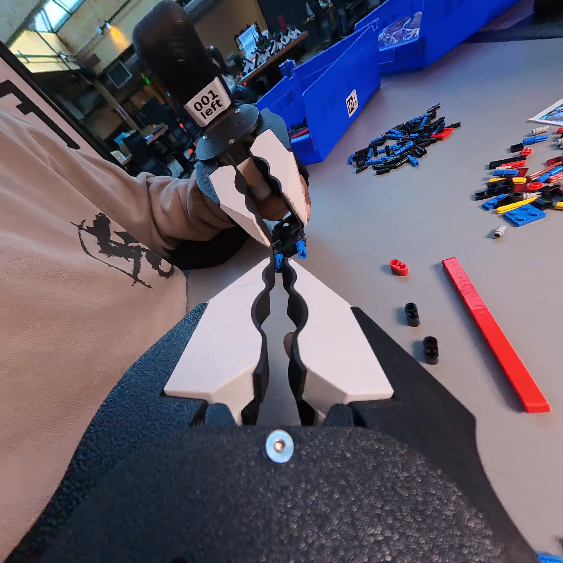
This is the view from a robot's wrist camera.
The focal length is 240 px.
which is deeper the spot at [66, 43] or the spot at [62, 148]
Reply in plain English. Farther: the spot at [66, 43]
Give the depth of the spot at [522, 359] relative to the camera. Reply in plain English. 0.126 meters or so.
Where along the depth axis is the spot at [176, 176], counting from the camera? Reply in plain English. 4.399 meters.
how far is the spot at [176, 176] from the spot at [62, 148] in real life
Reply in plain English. I get 4.775 meters.
